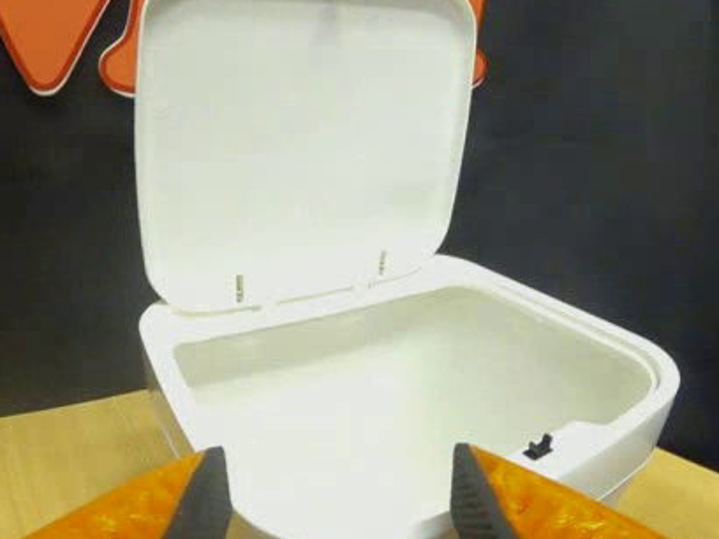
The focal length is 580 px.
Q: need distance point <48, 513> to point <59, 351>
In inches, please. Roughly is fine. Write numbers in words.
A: Eight inches.
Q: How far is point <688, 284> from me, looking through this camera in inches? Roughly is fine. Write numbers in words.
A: Thirty-four inches.
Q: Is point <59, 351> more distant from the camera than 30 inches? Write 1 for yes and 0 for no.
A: 0
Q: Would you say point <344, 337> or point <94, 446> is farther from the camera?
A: Point <94, 446>.
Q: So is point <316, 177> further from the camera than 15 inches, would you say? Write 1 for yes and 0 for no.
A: 0
